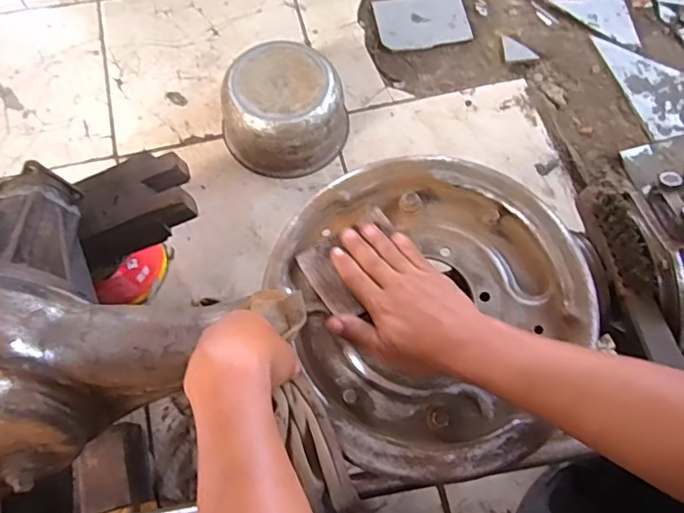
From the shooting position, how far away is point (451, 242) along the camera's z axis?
0.502 meters

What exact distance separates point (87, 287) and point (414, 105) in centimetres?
67.5

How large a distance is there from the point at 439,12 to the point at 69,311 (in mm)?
940

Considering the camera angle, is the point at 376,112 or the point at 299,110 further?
the point at 376,112

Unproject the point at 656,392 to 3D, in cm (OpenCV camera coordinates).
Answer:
(20.8, 9.0, 34.2)

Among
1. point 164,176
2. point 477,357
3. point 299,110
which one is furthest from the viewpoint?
point 299,110

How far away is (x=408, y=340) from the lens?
423 mm

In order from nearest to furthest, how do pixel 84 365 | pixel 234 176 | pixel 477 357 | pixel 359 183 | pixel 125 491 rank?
pixel 477 357 < pixel 84 365 < pixel 359 183 < pixel 125 491 < pixel 234 176

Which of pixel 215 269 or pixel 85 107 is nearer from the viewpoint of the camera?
pixel 215 269

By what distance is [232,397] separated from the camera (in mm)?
325

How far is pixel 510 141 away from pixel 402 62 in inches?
10.60

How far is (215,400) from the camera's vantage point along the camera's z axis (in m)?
0.327

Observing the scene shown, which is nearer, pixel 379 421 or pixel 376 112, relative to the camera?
pixel 379 421

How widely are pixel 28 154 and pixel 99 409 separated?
64.7 cm

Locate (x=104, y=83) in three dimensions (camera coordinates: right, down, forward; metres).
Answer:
(-0.463, -0.337, 1.007)

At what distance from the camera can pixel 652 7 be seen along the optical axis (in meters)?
1.099

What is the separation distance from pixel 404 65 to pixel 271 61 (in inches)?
11.50

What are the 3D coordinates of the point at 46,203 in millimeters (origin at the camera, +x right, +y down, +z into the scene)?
(-348, -63, 608)

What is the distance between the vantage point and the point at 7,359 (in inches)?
16.66

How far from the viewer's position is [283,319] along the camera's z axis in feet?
1.567

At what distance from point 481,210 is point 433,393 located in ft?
0.605

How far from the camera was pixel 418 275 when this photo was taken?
0.462 metres

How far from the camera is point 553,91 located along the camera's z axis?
40.02 inches
